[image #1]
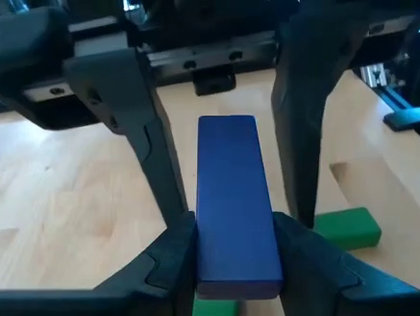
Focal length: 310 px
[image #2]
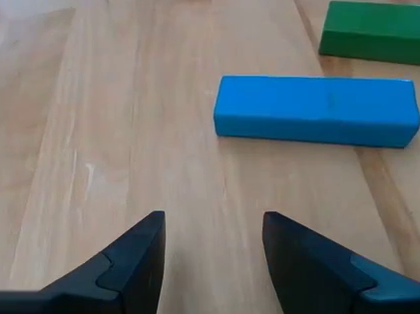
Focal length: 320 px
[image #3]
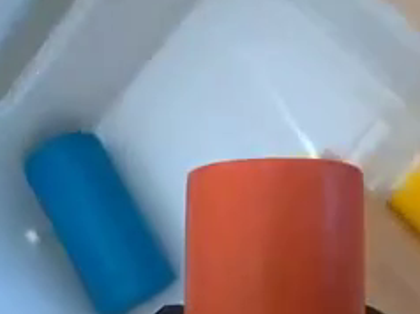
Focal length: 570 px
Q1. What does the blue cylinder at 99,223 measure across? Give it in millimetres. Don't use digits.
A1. twenty-nine millimetres

